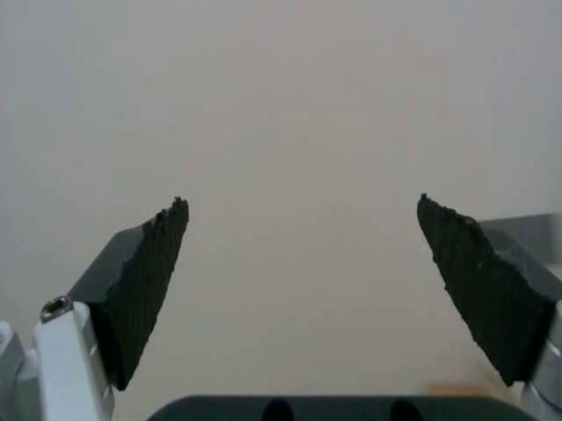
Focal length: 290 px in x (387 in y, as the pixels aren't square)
Give the depth of the spot at (341, 90) relative to the camera. Answer in metres. Reply in plain English.
The camera is separated from the spot at (341, 90) by 0.787 m.
Could you check if the spot at (448, 331) is closer to the camera than 0.4 m? Yes or no?
No.
So how far is the spot at (276, 272) from the spot at (448, 331)? Answer in metres. Reply in plain English.
In the real scene, the spot at (276, 272) and the spot at (448, 331) are separated by 0.459 m, point to point.
Is distance camera to the spot at (253, 342) smaller than 0.34 m? Yes or no?
No.
